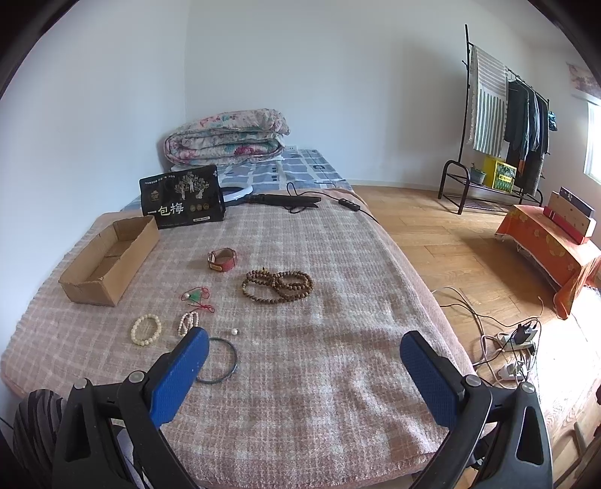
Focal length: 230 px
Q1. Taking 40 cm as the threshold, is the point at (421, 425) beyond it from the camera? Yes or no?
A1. No.

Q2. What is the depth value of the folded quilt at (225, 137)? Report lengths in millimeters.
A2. The z-distance from the camera to the folded quilt at (225, 137) is 1143 mm.

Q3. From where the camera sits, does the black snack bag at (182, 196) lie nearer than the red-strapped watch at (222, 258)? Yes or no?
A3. No.

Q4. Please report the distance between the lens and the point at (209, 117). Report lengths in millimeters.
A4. The camera is separated from the point at (209, 117) by 1082 mm.

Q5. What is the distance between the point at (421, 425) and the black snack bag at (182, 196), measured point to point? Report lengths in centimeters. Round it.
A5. The 3D distance between the point at (421, 425) and the black snack bag at (182, 196) comes to 68 cm.

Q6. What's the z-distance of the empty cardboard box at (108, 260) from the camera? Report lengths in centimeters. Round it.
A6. The range from the camera to the empty cardboard box at (108, 260) is 43 cm.

